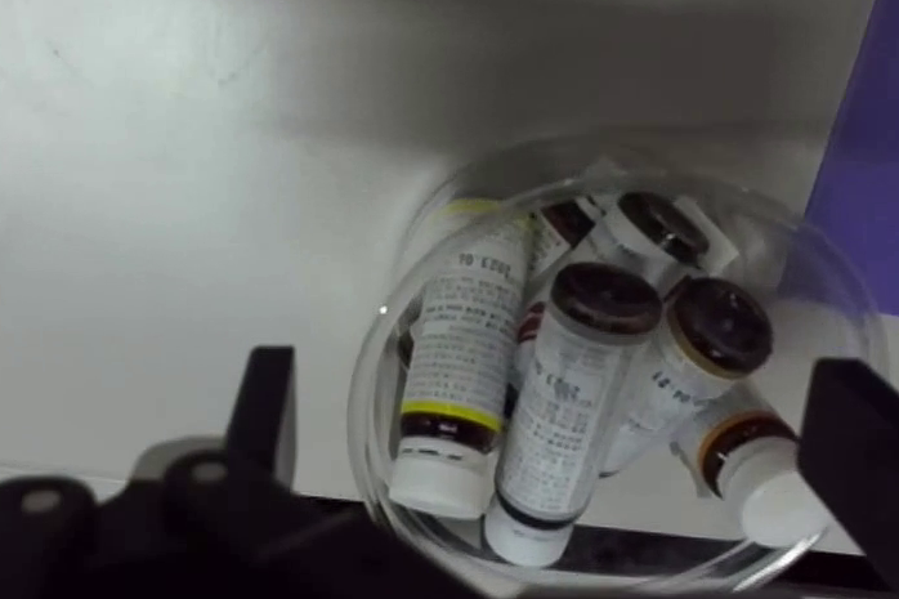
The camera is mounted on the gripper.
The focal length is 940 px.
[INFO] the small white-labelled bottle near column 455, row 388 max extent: 7 cm
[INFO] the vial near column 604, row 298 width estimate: 2 cm
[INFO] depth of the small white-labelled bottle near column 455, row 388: 22 cm
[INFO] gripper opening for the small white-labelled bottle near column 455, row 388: 2 cm
